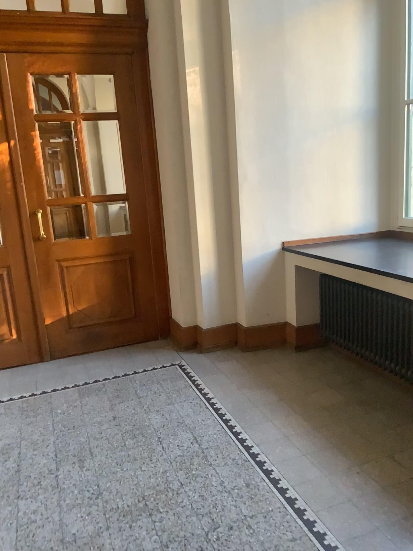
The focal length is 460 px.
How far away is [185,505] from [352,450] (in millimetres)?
988

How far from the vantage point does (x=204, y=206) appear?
3955 mm

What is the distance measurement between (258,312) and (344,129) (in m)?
1.74

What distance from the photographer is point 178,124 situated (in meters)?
3.85

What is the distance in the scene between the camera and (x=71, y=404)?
10.8 feet

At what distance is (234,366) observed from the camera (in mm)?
3783

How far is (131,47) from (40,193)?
1.48m

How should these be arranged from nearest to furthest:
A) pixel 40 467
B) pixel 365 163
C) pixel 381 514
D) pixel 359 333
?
pixel 381 514
pixel 40 467
pixel 359 333
pixel 365 163

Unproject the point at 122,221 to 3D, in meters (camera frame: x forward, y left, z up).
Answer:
(4.25, 0.77, 0.44)

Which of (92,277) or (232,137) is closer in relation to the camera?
(232,137)

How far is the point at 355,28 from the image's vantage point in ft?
12.4

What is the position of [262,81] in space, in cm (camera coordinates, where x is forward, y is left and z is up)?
(369, -46, 151)

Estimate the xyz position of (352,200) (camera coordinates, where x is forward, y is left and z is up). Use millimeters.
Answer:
(4070, -1305, 614)

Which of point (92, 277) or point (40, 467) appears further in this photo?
point (92, 277)

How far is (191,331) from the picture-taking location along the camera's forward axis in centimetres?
418

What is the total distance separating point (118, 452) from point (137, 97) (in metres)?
2.96

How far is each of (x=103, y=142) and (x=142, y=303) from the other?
1533mm

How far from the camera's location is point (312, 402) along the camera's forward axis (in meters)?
3.09

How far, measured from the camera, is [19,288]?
4.01 meters

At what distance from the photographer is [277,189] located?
390 cm

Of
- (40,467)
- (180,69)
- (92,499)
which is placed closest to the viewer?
(92,499)

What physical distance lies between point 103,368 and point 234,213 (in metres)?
1.73

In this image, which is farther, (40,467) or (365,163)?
(365,163)
